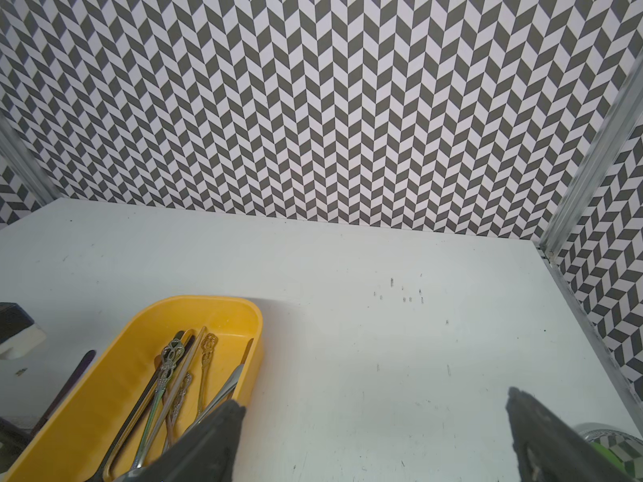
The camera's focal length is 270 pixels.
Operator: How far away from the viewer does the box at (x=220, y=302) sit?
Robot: Looks like 38.2 centimetres.
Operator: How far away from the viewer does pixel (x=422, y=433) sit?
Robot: Looks like 29.9 centimetres.
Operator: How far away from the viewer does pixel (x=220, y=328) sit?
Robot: Looks like 40.6 centimetres.
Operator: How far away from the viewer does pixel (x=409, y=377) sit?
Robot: Looks like 34.9 centimetres.
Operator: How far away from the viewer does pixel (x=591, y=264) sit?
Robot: Looks like 44.1 centimetres.
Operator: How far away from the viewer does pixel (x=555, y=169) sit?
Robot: Looks like 46.9 centimetres.
